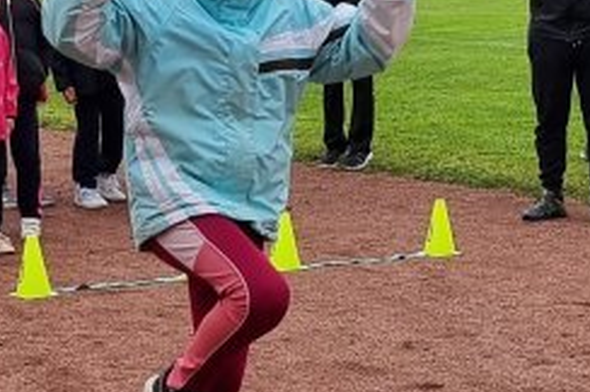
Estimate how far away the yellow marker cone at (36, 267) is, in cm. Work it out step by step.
Opposite edges: (24, 237), (42, 300)
Real span ≈ 34.6 cm
Apparent span = √((42 − 24)² + (300 − 237)²) = 66 px
Focal length ≈ 1610 px
Distance from the camera = focal length × real span / apparent span = 1610 × 34.6 / 66 = 844.0 cm
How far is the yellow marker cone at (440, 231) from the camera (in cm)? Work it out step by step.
Opposite edges: (435, 199), (449, 258)
Real span ≈ 35.4 cm
Apparent span = √((449 − 435)² + (258 − 199)²) = 61 px
Distance from the camera = focal length × real span / apparent span = 1610 × 35.4 / 61 = 934.3 cm
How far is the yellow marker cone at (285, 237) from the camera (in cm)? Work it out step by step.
Opposite edges: (281, 213), (295, 271)
Real span ≈ 33.9 cm
Apparent span = √((295 − 281)² + (271 − 213)²) = 60 px
Distance from the camera = focal length × real span / apparent span = 1610 × 33.9 / 60 = 909.6 cm
